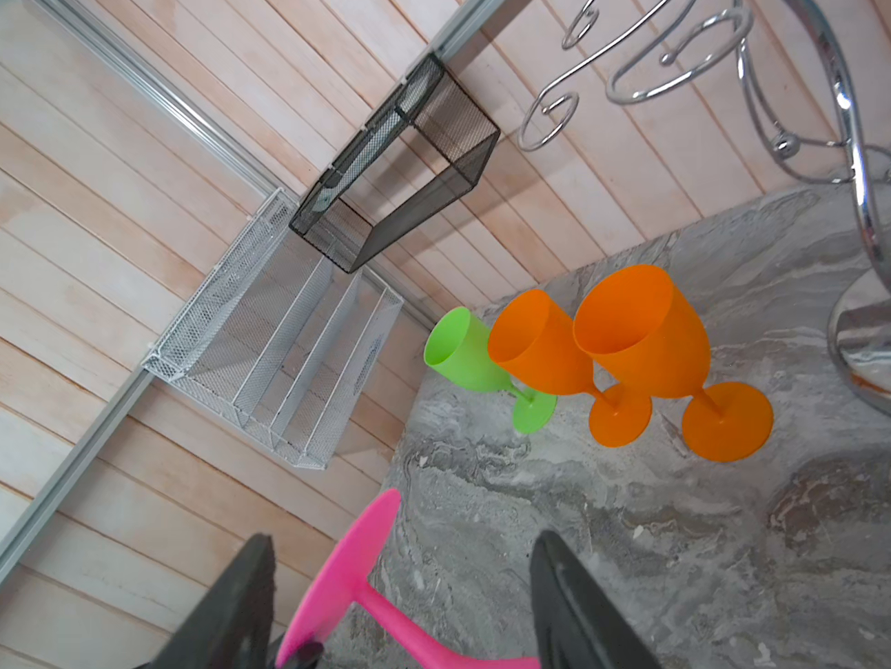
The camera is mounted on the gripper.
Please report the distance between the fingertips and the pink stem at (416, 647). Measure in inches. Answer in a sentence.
Right now, the pink stem at (416, 647) is 4.2 in from the gripper tips.
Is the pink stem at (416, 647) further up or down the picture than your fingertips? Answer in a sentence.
In the picture, the pink stem at (416, 647) appears further down.
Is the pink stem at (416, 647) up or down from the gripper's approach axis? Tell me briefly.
Move down.
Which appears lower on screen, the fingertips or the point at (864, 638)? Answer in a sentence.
The point at (864, 638) is lower in the image.
